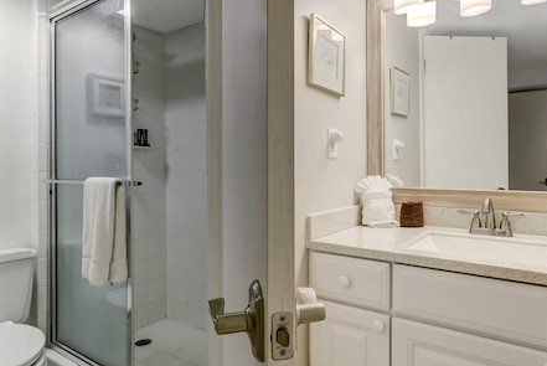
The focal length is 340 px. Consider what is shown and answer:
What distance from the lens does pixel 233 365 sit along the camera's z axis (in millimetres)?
704

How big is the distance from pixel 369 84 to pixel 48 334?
88.0 inches

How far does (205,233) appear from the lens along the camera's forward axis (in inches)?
96.2

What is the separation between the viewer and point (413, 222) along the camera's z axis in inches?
61.2

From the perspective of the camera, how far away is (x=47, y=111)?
1.96 m

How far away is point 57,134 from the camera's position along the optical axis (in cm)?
203

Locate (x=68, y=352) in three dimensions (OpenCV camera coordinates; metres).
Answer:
(-1.09, 0.92, 2.03)

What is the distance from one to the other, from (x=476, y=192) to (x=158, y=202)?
210 centimetres

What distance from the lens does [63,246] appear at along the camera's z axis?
6.79ft

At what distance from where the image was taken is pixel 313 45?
4.41 feet

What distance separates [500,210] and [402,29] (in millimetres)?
1010

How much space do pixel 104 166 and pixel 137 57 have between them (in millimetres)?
700

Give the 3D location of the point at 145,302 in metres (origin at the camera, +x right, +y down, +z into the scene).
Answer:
(-0.88, 0.83, 2.55)

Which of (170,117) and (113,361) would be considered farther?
(170,117)

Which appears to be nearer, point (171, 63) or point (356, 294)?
point (356, 294)

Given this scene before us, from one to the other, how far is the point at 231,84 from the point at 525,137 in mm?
1423

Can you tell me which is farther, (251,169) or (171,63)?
(171,63)

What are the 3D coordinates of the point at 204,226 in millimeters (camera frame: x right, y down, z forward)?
(-469, 296, 2466)

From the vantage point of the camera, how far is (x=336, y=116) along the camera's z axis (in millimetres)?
1533

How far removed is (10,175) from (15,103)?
351mm

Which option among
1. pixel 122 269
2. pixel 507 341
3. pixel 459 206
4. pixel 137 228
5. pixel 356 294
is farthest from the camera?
pixel 137 228

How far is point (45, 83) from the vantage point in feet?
6.30

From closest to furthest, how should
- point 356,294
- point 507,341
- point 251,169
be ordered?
point 251,169, point 507,341, point 356,294
